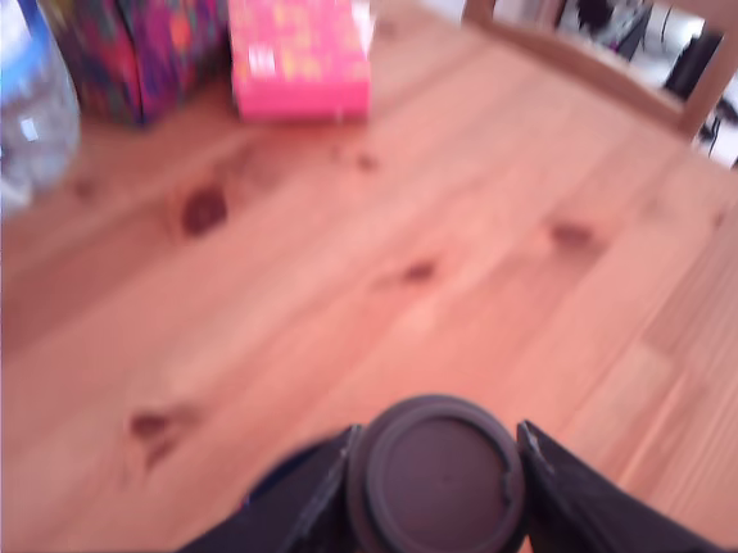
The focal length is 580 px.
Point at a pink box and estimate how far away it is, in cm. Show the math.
Location: (300, 60)
Edges: (234, 59), (366, 59)
Span in pixels = 366 - 234 = 132 px
Real span ≈ 8.9 cm
Depth = focal length · real span / span in pixels = 580 · 8.9 / 132 = 39.1 cm
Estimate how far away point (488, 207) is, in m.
0.386
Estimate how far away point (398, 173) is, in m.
0.394
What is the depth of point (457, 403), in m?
0.115
